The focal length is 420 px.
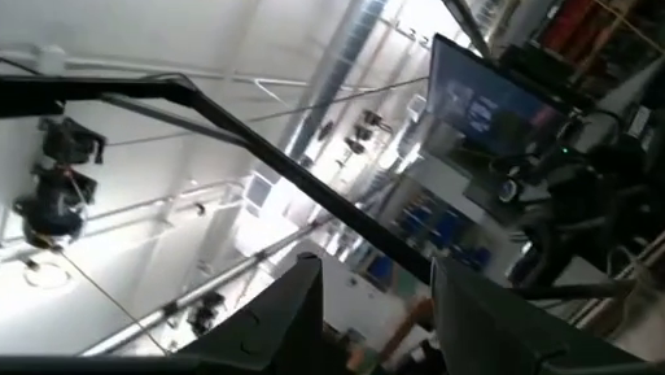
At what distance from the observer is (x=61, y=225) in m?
2.820

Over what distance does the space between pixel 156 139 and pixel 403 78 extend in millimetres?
3295

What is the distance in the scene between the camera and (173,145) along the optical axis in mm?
3638

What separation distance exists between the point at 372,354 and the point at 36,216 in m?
2.374

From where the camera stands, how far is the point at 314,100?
4.733m

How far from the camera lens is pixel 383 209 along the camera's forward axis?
17.015ft

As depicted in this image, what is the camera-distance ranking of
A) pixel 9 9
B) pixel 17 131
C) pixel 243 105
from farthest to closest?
1. pixel 243 105
2. pixel 17 131
3. pixel 9 9

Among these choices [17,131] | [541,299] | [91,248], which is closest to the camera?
[541,299]

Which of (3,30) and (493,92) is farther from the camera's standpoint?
(3,30)

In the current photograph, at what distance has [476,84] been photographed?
140.8 cm

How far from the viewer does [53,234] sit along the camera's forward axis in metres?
2.782

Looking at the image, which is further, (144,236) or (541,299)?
(144,236)

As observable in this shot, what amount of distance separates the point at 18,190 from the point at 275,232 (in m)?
2.613

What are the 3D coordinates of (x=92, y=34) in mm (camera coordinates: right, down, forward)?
(-1369, -872, 2424)

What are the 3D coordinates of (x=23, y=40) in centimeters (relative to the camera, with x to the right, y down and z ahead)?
(-155.3, -73.6, 213.7)

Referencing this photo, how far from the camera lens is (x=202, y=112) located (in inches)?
41.23

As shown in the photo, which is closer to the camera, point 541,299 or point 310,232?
point 541,299

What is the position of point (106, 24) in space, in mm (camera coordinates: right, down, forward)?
(-1309, -947, 2466)

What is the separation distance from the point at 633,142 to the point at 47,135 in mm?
2947

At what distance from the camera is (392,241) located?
92.5 centimetres

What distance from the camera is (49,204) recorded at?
2707 millimetres

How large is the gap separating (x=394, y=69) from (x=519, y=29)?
1.726 m

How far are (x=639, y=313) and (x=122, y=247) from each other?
384.2 centimetres
